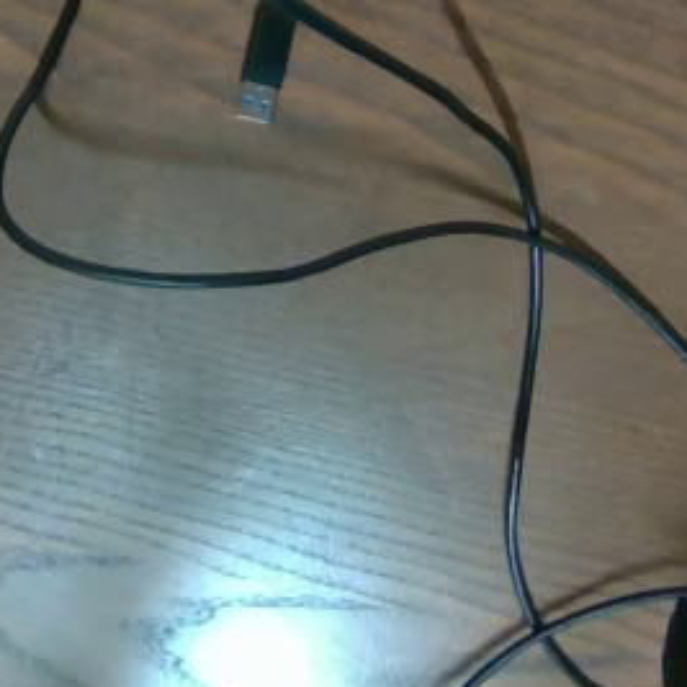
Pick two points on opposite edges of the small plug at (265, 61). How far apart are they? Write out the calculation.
Actual size: about 4.0 cm
Opposite edges: (253, 119), (277, 8)
Apparent size = sqrt((277 - 253)^2 + (119 - 8)^2) = 114 px
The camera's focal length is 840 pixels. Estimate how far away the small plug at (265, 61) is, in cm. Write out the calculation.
Distance from the camera = focal length * actual size / apparent size = 840 * 4.0 / 114 = 29.5 cm
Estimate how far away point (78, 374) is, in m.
0.33
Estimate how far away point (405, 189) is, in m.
0.31
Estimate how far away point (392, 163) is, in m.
0.31
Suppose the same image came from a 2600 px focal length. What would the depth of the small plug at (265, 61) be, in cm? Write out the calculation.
Distance from the camera = focal length * actual size / apparent size = 2600 * 4.0 / 114 = 91.2 cm
